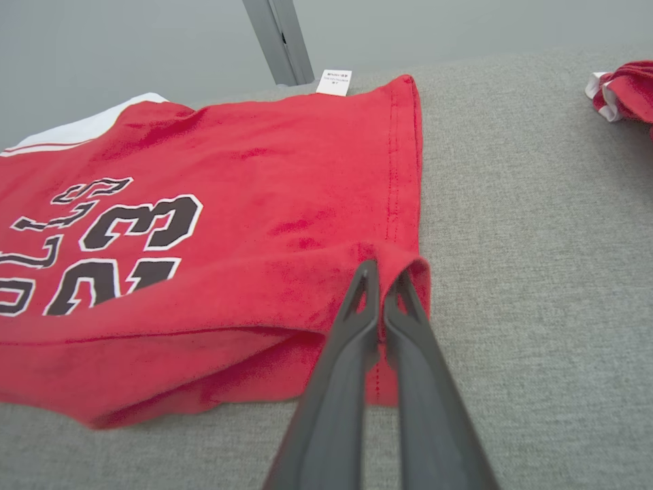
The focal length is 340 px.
Distance of point [526, 149] relative to point [306, 173] in centimeters? Leave out the unit.
Answer: 14.1
Could you estimate how far point [526, 149] is from the camera in centimeters? Leave out the unit.
Answer: 19.8
In three-dimensional space, how far apart are point [110, 122] and point [230, 416] in centimeters? Leave out the unit.
Answer: 33.5
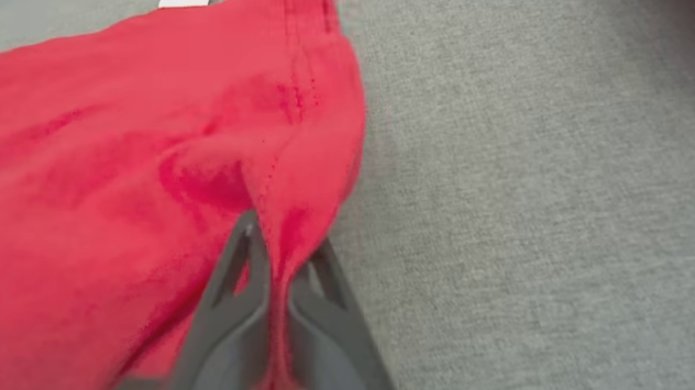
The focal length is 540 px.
Distance of point [649, 282] relative to point [441, 115] in centimeters? Leave out the unit.
Answer: 8.4
Could you estimate how far point [282, 123] is from the camera in centimeters? Leave out the unit.
Answer: 18.9
In three-dimensional space, how far apart are point [345, 1] and point [282, 123] in centimeters? Leave out the unit.
Answer: 9.8
